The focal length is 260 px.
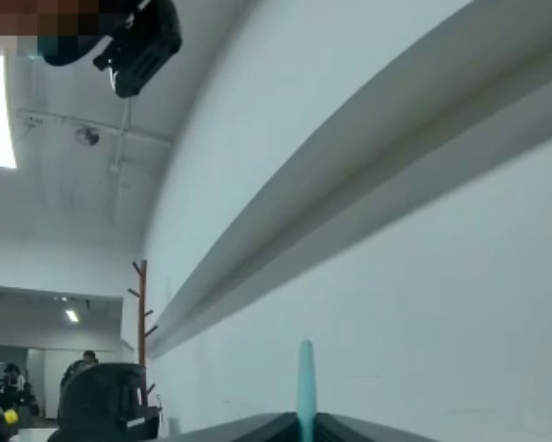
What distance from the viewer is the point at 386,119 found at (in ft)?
1.459

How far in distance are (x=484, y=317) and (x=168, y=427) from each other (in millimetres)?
2169

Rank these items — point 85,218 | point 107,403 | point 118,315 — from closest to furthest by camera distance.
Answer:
point 107,403 → point 85,218 → point 118,315

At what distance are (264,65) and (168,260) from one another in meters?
1.030

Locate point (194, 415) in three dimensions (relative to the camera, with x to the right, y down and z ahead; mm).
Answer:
(-467, 993, 1083)

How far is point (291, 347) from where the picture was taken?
597 millimetres

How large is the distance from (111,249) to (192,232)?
8.847 ft

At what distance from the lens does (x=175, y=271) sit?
1153 mm

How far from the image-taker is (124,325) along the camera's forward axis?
2.640 meters

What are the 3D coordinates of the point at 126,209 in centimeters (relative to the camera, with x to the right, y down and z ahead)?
(-180.0, -19.5, 299.2)

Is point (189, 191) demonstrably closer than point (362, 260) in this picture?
No

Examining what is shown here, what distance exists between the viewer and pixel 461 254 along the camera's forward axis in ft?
1.097

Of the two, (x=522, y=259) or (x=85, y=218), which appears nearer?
(x=522, y=259)

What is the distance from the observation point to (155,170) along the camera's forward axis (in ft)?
8.471

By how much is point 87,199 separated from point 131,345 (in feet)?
6.091

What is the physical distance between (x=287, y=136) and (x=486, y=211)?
39.3 cm

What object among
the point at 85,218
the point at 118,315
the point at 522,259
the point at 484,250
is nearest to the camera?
the point at 522,259

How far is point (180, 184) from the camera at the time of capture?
1450mm

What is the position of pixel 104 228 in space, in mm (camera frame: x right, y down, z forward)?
(-2222, 7, 3112)

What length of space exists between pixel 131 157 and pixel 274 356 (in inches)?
95.65

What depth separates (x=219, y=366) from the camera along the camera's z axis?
3.013 feet

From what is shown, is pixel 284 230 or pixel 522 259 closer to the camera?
pixel 522 259

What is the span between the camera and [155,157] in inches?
96.19
